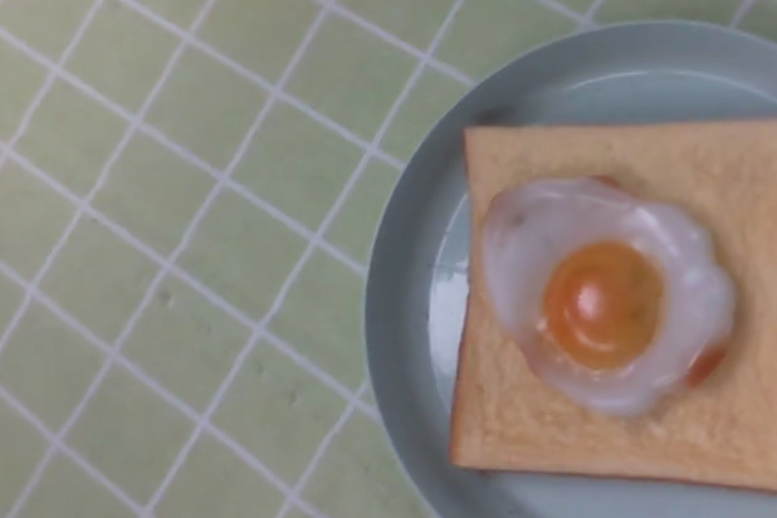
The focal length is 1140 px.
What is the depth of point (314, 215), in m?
0.42
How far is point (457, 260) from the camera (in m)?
0.39
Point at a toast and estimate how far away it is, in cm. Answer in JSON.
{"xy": [731, 434], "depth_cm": 33.8}
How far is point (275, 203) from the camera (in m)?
0.42
